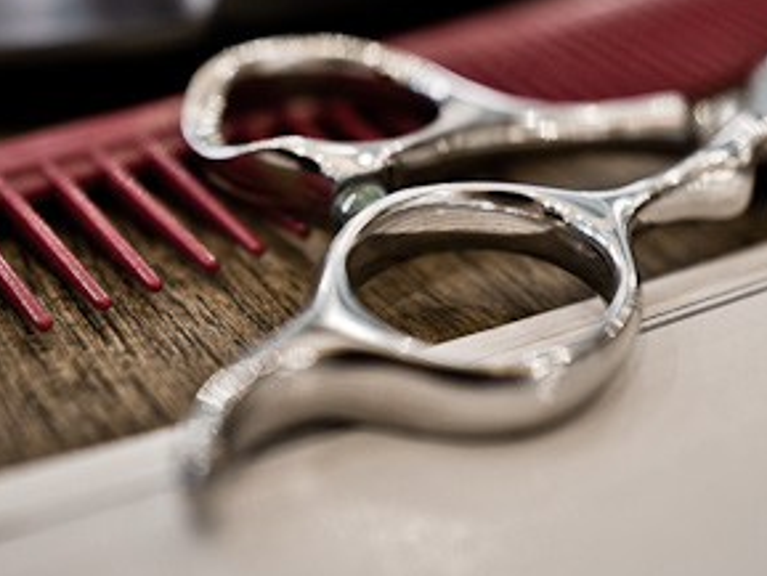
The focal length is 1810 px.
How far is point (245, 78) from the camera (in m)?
0.23
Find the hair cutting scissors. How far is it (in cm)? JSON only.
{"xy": [561, 221], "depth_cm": 20.6}
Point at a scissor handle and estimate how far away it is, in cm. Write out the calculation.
Pixel: (404, 152)
Endpoints: (181, 120), (691, 120)
Span in pixels = 691 - 181 = 510 px
Actual span ≈ 6.4 cm
Depth = focal length * actual span / span in pixels = 1810 * 6.4 / 510 = 22.7 cm
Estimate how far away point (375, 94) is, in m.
0.24
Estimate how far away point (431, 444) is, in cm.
18.4
